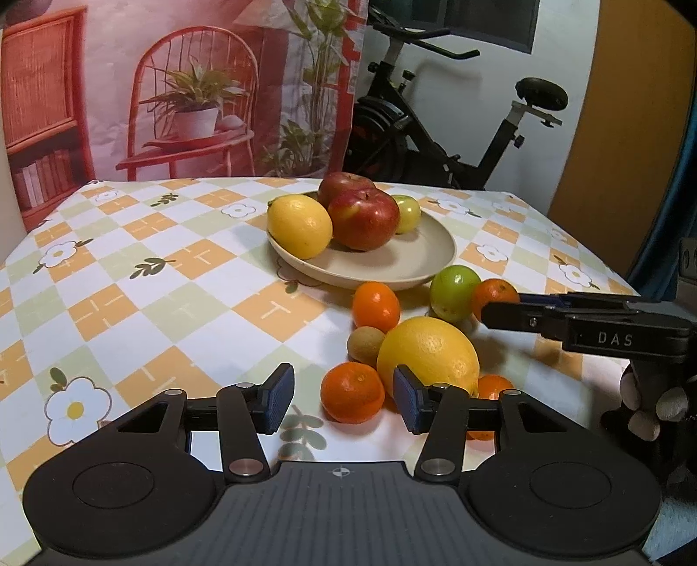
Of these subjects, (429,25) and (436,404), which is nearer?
(436,404)

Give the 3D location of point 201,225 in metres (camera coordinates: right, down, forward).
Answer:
(-0.162, -0.080, 0.346)

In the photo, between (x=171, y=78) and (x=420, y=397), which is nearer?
(x=420, y=397)

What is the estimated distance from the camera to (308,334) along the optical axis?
0.776 feet

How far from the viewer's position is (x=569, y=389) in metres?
0.212

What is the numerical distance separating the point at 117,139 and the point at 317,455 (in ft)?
2.694

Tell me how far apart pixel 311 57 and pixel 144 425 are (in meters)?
1.207

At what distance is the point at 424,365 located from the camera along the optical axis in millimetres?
164

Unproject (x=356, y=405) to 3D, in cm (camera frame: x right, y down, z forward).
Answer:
(0.8, 5.8, 16.4)

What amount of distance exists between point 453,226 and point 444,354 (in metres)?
0.304

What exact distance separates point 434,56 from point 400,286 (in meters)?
1.526

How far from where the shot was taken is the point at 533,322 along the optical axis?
0.174 m

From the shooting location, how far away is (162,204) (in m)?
0.383

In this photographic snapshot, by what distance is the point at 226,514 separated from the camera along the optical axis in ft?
0.151

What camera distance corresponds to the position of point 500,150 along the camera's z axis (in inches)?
40.25

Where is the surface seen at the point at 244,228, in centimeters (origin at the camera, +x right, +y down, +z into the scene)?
(-10.8, -7.4, 34.8)

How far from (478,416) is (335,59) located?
1.292 meters

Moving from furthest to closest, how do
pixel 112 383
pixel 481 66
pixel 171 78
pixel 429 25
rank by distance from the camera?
pixel 429 25, pixel 481 66, pixel 171 78, pixel 112 383

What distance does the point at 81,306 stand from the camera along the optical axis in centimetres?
21.8

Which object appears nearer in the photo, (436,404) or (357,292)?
(436,404)

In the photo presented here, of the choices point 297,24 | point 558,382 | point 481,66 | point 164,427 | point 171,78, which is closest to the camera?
point 164,427

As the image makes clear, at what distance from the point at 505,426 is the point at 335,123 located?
1326 millimetres

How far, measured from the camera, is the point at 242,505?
4.9 centimetres
